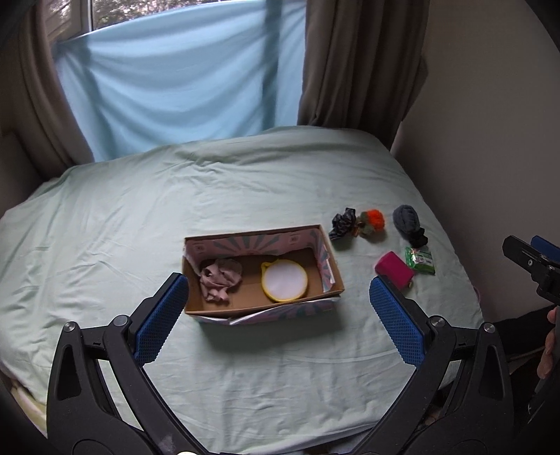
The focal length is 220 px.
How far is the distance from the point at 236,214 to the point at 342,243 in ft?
1.019

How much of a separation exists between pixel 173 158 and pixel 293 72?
2.222 ft

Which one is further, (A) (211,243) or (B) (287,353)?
(A) (211,243)

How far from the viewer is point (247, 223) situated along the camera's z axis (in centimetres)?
59.9

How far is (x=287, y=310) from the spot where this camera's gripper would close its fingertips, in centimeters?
31.9

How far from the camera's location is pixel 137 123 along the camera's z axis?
0.844 m

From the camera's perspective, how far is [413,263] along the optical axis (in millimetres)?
504

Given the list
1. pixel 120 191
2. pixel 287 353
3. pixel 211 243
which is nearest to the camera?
pixel 287 353

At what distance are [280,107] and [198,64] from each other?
1.539 ft

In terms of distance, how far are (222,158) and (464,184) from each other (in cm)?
94.3

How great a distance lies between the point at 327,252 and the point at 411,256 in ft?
0.916

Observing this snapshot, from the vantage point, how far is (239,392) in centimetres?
32.7

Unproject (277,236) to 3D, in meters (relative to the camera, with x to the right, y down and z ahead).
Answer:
(-0.008, 0.048, 0.484)

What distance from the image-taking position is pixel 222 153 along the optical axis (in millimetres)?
738

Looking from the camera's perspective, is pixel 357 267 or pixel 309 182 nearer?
pixel 357 267

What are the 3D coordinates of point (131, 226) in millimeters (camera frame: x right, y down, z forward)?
(-464, 35, 554)

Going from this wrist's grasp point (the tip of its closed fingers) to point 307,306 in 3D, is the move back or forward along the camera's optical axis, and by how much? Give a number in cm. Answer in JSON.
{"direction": "forward", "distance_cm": 27.4}

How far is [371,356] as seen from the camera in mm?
380

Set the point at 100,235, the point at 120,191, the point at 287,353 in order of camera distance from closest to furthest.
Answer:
the point at 287,353 → the point at 100,235 → the point at 120,191

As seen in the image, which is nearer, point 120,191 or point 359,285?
point 359,285

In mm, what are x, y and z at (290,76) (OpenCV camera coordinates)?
(46, -669, 886)

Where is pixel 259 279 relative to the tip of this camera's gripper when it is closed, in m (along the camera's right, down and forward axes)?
(-0.050, 0.118, 0.368)

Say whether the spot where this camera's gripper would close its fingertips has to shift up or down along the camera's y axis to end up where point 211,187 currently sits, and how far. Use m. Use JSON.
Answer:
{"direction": "up", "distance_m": 0.123}

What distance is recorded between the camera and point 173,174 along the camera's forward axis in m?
0.697

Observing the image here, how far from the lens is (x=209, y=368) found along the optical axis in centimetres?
35.3

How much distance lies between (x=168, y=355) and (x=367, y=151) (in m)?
0.956

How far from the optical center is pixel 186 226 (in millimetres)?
575
